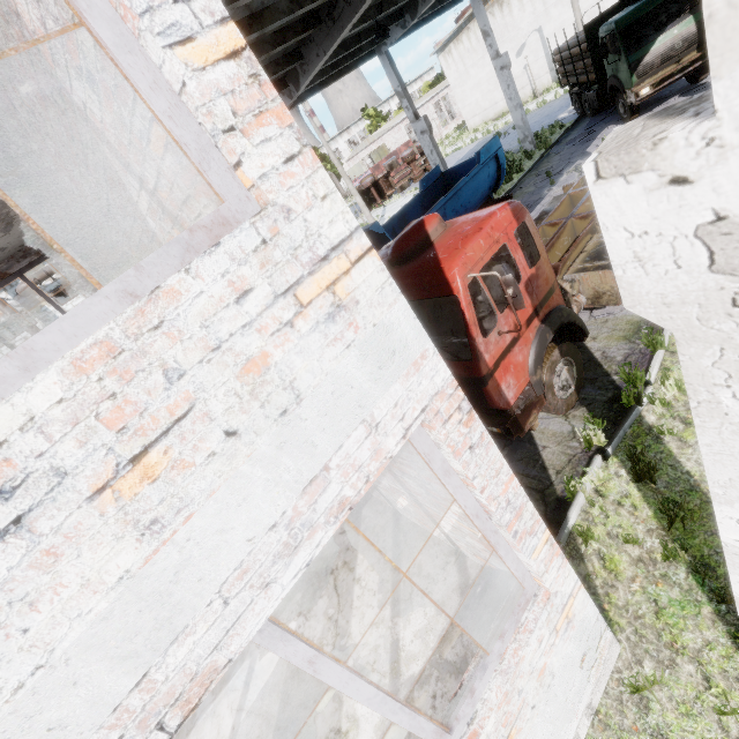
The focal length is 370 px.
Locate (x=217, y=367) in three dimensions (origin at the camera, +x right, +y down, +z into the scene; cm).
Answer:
(-58, -1, 142)

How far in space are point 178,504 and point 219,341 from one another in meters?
0.63

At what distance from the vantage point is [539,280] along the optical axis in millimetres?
5520

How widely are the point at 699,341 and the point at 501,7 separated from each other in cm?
4233

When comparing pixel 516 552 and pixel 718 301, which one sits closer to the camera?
pixel 718 301

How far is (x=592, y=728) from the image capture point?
3.67 meters

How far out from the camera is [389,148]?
46.5 metres

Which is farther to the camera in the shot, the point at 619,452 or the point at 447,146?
the point at 447,146

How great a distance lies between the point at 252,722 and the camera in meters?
4.36

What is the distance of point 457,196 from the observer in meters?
11.4

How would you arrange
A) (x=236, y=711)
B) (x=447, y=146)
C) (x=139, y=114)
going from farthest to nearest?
1. (x=447, y=146)
2. (x=236, y=711)
3. (x=139, y=114)

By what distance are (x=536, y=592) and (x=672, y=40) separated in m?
18.9

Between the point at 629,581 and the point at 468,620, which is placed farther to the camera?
the point at 629,581

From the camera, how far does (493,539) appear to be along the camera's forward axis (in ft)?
8.89

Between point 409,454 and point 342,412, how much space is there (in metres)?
1.24

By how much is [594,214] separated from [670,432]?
16.6 feet

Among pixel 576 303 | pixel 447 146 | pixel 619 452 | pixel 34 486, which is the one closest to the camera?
pixel 34 486

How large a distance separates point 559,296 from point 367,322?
17.0 feet

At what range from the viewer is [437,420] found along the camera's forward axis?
211 cm

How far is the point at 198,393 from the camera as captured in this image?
4.56ft

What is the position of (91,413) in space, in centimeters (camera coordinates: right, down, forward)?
(-91, 15, 121)

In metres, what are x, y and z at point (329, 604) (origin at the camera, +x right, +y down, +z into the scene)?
(-0.53, 3.15, 4.96)

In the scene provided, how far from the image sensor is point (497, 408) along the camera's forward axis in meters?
5.26
